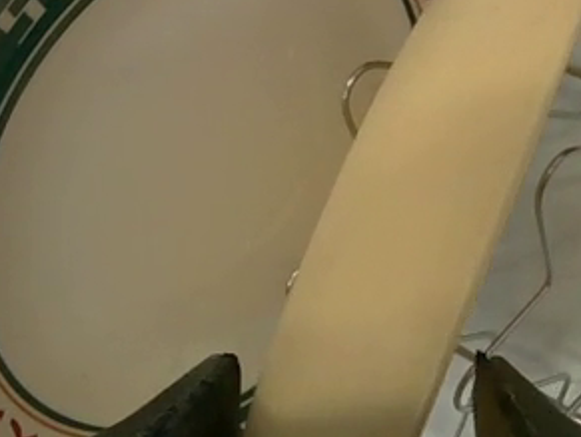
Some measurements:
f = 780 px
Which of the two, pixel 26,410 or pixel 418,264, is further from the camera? Pixel 26,410.
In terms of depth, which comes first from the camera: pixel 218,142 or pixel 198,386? Pixel 198,386.
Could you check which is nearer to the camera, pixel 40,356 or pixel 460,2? Pixel 460,2.
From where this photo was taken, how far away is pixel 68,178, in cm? Around 17.8 centimetres.
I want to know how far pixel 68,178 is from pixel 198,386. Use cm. Around 7.5 centimetres.
